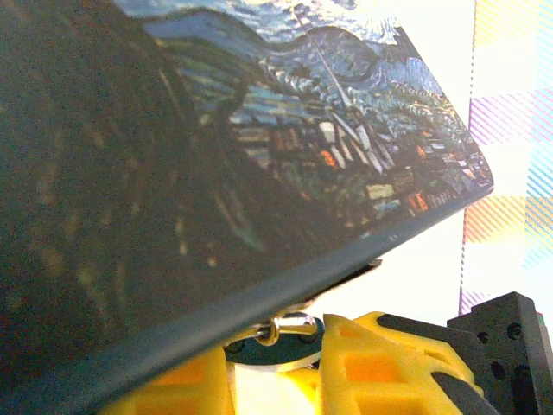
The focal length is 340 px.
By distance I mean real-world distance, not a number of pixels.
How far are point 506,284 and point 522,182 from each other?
0.580ft

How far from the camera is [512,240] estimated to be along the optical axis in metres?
0.578

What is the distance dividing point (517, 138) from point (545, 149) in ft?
0.143

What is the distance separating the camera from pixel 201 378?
0.063 meters

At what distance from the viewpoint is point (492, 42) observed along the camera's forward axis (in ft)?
1.937

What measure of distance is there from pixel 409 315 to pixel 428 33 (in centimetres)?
33.5

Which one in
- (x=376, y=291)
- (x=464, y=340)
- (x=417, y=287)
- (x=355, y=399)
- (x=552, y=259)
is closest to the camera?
(x=355, y=399)

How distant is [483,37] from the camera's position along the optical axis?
0.598m

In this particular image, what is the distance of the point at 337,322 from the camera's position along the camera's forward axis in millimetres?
83

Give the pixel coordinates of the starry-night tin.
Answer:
[260, 130]

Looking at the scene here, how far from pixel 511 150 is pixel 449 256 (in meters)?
0.232

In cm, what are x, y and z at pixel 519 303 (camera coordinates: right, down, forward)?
(9.9, 3.8, 13.4)

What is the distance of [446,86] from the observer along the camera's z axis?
0.454 meters

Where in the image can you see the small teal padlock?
(289, 348)

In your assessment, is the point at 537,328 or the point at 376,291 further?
the point at 376,291

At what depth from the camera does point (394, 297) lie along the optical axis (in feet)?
1.204

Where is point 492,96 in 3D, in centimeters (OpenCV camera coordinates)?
(39.0, -19.8, 59.2)

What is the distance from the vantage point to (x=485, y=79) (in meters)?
0.599
